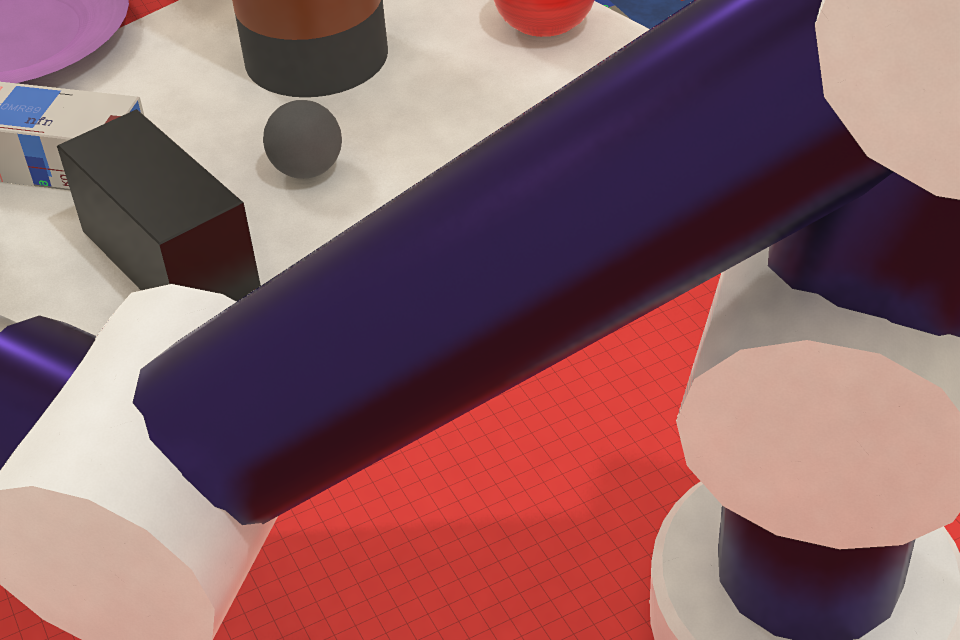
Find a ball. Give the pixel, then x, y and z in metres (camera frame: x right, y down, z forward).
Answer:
[302,139], at (-0.094, -0.096, 0.792)

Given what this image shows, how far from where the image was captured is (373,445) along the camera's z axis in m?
0.48

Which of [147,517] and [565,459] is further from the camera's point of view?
[565,459]

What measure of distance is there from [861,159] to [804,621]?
0.22 meters

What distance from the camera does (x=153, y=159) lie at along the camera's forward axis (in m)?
0.74

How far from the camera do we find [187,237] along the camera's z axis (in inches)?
27.79

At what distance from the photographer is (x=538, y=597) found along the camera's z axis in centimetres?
61.3

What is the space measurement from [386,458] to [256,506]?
0.574ft

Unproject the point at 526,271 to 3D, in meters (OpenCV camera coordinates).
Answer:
(0.013, -0.014, 0.422)

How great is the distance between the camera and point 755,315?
17.62 inches

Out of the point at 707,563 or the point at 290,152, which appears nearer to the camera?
the point at 707,563

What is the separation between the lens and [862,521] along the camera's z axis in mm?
473

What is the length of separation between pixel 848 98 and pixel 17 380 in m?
0.31

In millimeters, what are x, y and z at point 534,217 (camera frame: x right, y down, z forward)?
(15, -29, 418)

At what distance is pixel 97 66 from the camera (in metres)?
0.91

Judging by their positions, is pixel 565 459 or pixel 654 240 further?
pixel 565 459

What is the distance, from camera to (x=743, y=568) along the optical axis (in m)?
0.54

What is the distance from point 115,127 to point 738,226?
0.45 m
